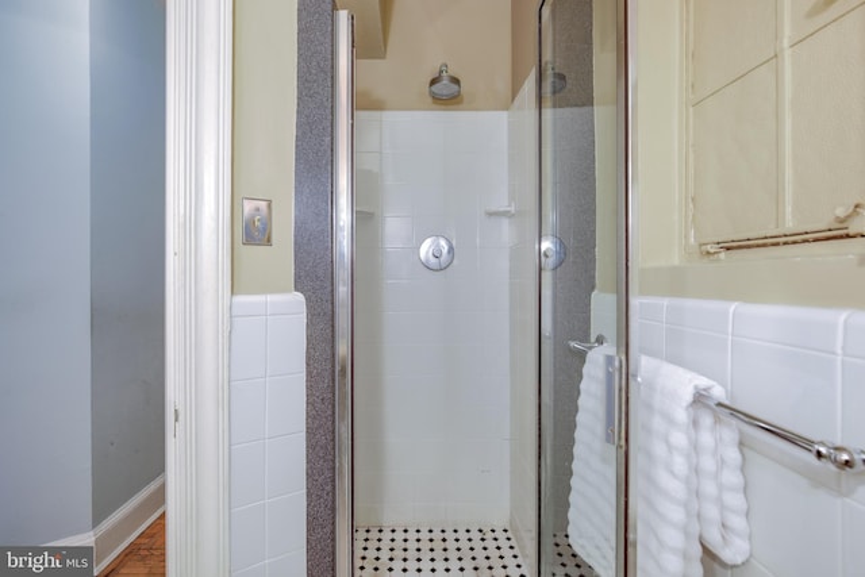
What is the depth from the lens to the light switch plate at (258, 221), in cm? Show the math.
Edges: (256, 198), (256, 245)
True size across the line of sight ≈ 11.3 cm
Size in pixels = 245 − 198 = 47 px
Focal length ≈ 370 px
Distance from the camera = focal length × true size / size in pixels = 370 × 11.3 / 47 = 89.0 cm
